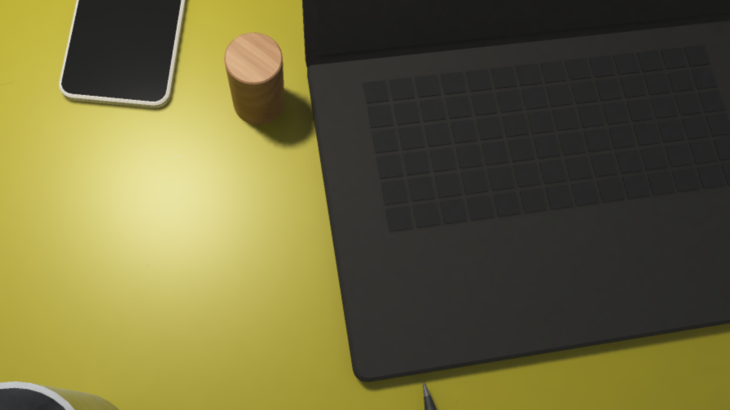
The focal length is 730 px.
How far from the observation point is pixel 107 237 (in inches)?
19.22

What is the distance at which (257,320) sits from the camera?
48.0cm

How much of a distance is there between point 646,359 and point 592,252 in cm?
8.0

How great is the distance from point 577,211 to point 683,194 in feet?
0.263

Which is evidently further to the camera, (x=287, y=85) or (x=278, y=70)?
(x=287, y=85)

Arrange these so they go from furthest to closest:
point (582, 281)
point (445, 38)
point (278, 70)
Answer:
point (445, 38) > point (582, 281) > point (278, 70)

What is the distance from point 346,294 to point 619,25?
0.288 meters

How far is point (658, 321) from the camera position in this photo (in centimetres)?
49.1

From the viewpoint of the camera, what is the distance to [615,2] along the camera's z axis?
528 millimetres

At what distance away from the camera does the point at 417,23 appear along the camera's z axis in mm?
511

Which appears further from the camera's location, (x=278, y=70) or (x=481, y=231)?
(x=481, y=231)

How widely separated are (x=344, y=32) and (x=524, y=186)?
16.4cm

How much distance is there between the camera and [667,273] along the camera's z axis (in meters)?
0.501

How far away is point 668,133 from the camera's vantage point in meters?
0.532

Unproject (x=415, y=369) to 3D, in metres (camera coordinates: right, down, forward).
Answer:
(0.032, 0.105, 0.468)

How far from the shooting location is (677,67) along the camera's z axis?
0.549 meters

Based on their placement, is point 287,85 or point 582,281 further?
point 287,85

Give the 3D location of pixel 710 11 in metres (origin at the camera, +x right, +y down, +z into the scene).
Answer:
(0.261, -0.146, 0.554)

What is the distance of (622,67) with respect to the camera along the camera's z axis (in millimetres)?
545

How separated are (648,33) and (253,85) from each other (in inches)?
12.03

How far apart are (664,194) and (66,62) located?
1.414 feet

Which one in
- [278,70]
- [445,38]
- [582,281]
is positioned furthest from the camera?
[445,38]

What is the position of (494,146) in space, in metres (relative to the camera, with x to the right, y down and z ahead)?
(0.091, -0.042, 0.517)
